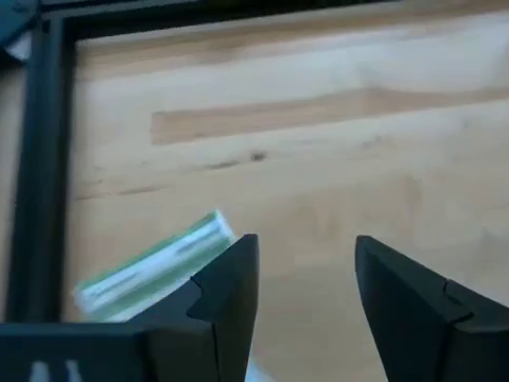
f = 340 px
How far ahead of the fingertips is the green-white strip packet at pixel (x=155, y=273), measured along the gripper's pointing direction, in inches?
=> approx. 3.0in
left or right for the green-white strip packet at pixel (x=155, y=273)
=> left
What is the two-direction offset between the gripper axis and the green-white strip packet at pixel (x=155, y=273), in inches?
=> 3.3in left; 2.2in down
